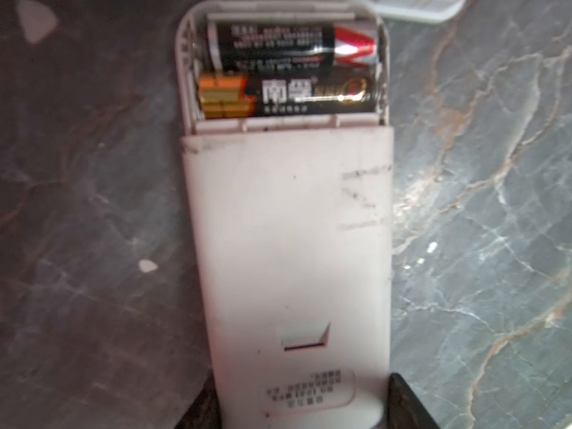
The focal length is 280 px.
> The battery at x=272, y=48 within 0.058 m of the fingers' ends?
No.
